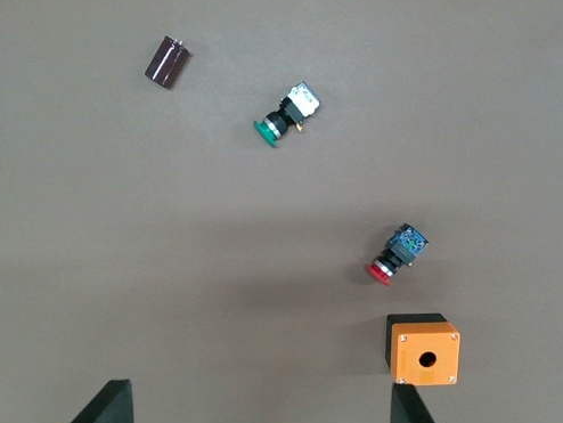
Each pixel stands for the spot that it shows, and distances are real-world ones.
[request] I'm wondering how far the spot at pixel x=48, y=66 is from the spot at pixel x=415, y=13. Use a full sentence.
[reply] The 3D distance between the spot at pixel x=415, y=13 and the spot at pixel x=48, y=66 comes to 44.2 cm.
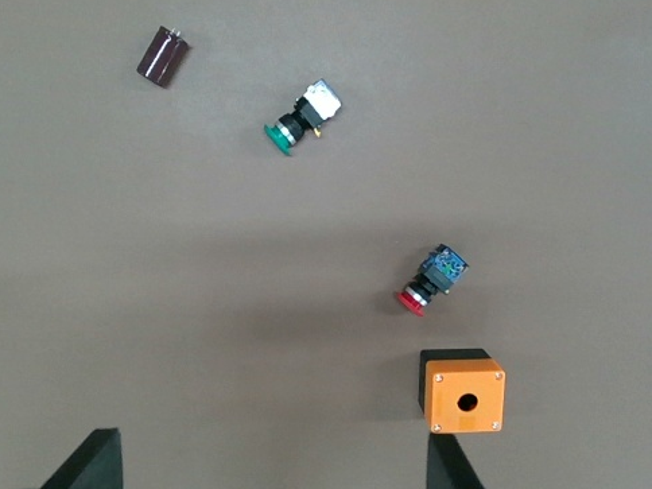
[request] I'm wondering how far the spot at pixel x=373, y=105 is from the spot at pixel x=181, y=68. Use a full sentence.
[reply] The 3D distance between the spot at pixel x=181, y=68 and the spot at pixel x=373, y=105 comes to 20.2 cm.
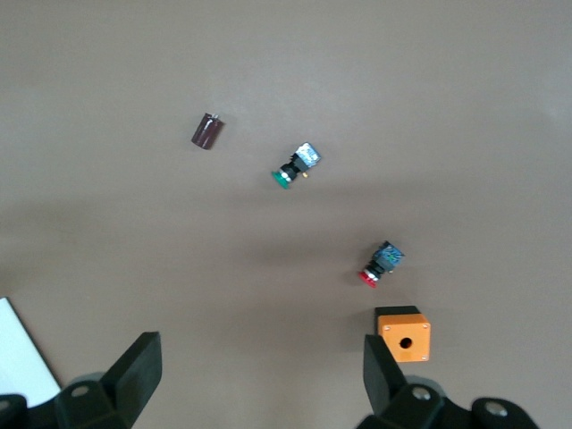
[request] I'm wondering how far the spot at pixel x=376, y=273 is from the spot at pixel x=150, y=405. Use a full sentence.
[reply] The 3D distance between the spot at pixel x=150, y=405 and the spot at pixel x=376, y=273 comes to 51.2 cm.
